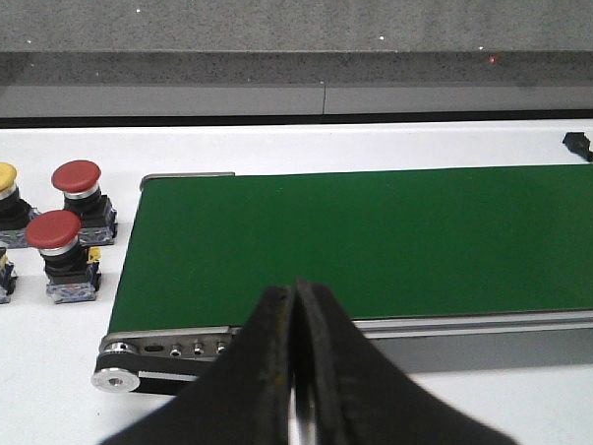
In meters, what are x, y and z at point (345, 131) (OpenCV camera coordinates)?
(0.060, -0.111, 0.583)

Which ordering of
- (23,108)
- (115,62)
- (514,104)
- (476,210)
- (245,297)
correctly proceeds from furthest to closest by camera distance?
(514,104)
(23,108)
(115,62)
(476,210)
(245,297)

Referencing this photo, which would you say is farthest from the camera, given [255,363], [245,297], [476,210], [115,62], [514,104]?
[514,104]

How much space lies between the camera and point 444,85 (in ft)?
1.862

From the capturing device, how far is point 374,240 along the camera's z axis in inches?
14.28

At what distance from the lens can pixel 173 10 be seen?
1.933 feet

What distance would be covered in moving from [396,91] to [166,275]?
14.53 inches

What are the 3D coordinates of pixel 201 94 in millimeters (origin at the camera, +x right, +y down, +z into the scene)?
(-111, -150, 558)

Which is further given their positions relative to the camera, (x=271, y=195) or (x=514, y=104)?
(x=514, y=104)

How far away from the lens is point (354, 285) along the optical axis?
0.332 meters

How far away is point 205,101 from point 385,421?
0.542 meters

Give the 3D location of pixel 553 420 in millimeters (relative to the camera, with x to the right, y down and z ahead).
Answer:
(176, 136, 340)

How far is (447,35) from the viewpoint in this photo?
0.554m

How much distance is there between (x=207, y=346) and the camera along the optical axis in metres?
0.307

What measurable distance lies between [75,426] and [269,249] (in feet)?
0.575

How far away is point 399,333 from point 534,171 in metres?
0.209

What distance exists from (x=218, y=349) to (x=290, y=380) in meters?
0.226

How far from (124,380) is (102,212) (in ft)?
0.587

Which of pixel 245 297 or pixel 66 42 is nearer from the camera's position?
pixel 245 297

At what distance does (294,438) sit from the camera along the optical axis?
0.102m

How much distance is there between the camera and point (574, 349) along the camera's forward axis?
1.248 ft

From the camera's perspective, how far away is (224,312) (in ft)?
1.031

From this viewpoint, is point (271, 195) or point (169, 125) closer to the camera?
point (271, 195)
